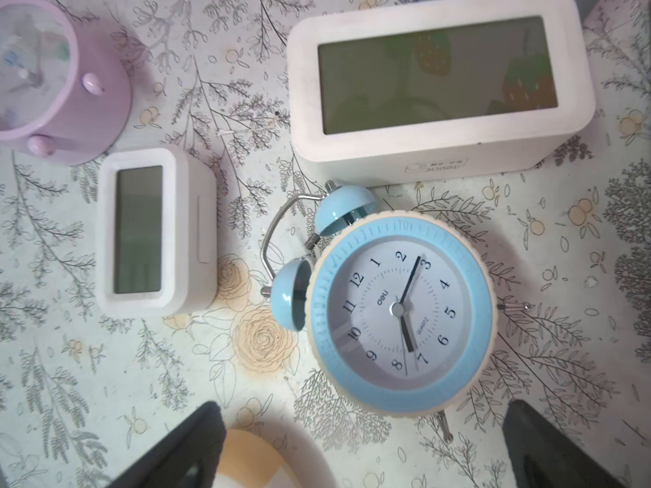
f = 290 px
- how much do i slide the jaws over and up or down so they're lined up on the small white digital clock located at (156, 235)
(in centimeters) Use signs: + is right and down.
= -11.3, -2.7
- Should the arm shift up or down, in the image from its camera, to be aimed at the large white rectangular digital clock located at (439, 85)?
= up
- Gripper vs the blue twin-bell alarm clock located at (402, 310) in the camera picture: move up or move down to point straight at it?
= up
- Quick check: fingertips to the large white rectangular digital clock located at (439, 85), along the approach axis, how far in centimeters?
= 9.4
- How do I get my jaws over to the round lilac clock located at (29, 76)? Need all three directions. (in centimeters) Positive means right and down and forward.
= -20.1, -9.9, 13.5
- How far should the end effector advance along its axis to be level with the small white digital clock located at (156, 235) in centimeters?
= 8.2
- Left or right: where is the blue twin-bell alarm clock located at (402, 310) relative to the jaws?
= right
